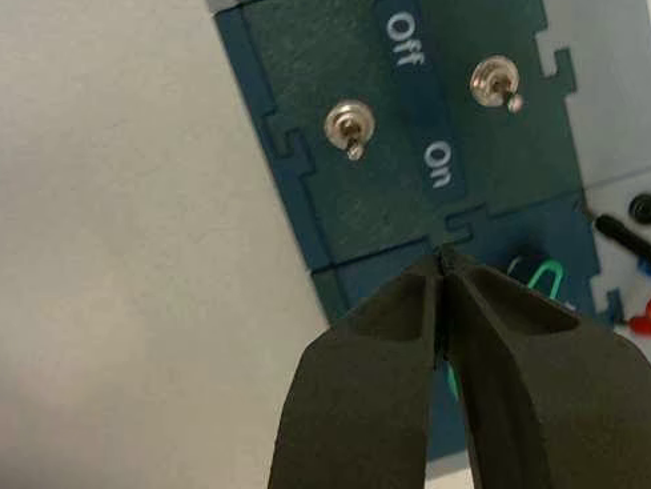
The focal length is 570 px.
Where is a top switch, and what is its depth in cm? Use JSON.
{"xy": [495, 88], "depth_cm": 20.0}
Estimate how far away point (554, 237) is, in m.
0.22
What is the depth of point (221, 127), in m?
0.28
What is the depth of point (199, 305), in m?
0.31
